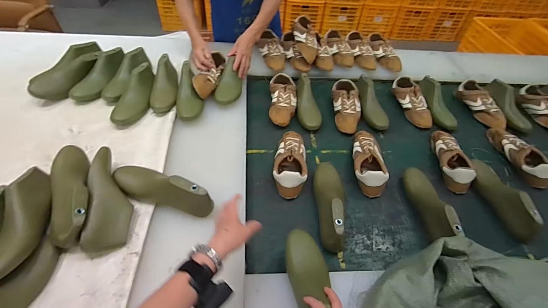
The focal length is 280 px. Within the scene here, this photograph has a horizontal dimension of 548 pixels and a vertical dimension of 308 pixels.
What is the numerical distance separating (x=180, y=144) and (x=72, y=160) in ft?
0.90

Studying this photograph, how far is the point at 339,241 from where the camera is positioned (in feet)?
2.25

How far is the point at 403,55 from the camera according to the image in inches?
59.85

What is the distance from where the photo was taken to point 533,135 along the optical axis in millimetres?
1138

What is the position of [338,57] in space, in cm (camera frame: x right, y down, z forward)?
(28.3, -42.5, 122.1)

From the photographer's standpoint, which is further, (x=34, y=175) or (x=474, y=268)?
(x=34, y=175)

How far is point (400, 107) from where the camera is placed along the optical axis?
1136 mm

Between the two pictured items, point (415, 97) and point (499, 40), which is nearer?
point (415, 97)

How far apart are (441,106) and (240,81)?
0.81 meters

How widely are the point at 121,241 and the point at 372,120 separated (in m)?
0.89

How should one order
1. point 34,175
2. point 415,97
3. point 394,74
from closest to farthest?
point 34,175 < point 415,97 < point 394,74

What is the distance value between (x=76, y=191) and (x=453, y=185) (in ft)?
3.43

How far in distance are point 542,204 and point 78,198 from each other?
1349 mm

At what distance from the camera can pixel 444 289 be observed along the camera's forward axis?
1.827ft

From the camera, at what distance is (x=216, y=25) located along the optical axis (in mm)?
1290

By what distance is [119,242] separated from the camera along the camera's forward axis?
64.0cm

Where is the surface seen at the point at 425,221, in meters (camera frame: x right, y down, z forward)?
(0.414, 0.184, 0.760)

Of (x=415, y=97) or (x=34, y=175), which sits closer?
(x=34, y=175)

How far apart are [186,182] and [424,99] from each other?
965 millimetres

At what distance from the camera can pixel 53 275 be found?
1.941 feet

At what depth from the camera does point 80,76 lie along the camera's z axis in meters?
0.99

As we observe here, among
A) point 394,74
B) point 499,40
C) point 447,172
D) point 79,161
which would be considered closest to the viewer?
point 79,161

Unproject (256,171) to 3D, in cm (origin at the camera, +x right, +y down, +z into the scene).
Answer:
(-5.4, 5.4, 87.1)
